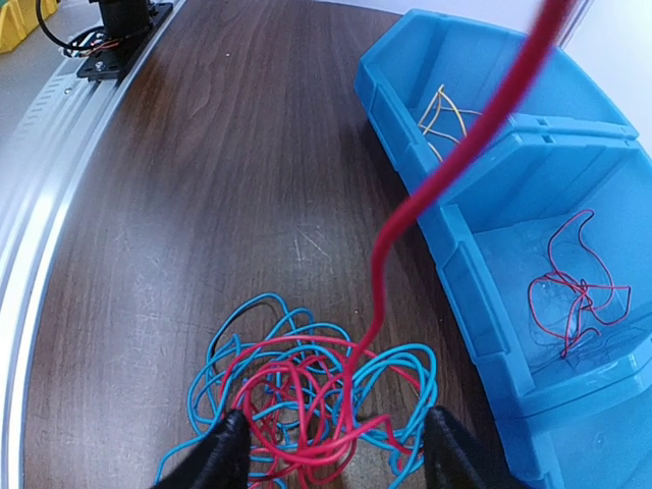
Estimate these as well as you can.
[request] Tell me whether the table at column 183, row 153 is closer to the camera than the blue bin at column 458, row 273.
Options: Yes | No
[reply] No
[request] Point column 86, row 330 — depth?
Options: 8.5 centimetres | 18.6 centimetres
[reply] 18.6 centimetres
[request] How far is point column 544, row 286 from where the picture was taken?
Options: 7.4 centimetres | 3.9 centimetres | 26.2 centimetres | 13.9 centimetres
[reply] 26.2 centimetres
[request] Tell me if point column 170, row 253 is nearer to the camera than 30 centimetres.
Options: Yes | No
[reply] Yes
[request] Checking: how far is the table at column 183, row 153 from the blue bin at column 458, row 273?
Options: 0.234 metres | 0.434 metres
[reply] 0.234 metres
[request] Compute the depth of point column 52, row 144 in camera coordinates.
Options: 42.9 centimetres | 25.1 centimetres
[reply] 25.1 centimetres
